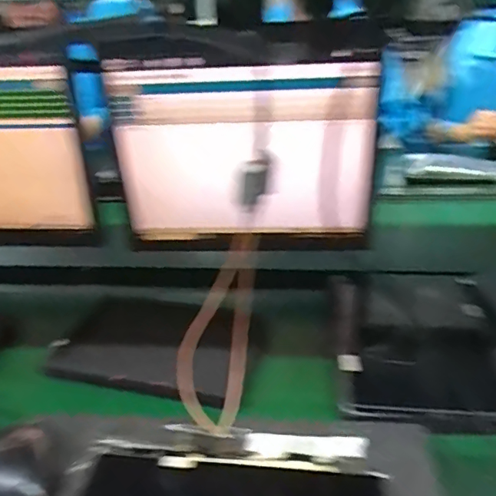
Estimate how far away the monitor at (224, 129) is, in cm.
73.2
